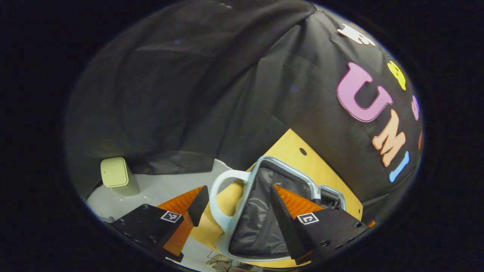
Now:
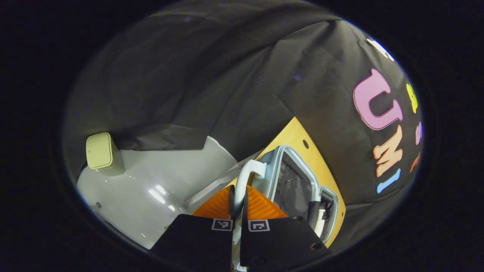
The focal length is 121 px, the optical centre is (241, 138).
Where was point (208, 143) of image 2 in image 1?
[216, 165]
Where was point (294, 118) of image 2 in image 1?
[289, 129]
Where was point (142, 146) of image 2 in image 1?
[155, 171]
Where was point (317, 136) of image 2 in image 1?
[314, 142]
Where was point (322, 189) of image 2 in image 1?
[321, 188]
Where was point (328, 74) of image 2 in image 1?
[310, 82]
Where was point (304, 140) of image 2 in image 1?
[300, 148]
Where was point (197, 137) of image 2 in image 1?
[205, 161]
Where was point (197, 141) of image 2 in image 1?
[205, 164]
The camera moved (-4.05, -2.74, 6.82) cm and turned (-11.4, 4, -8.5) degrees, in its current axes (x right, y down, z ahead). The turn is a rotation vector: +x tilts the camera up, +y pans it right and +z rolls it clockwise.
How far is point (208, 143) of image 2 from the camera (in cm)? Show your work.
Match in image 1: (216, 165)
Lens distortion: too large to triangulate
Depth by eye ≈ 115.1 cm
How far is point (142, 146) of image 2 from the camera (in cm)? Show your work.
Match in image 1: (155, 171)
Lens distortion: too large to triangulate
Depth by eye ≈ 71.6 cm
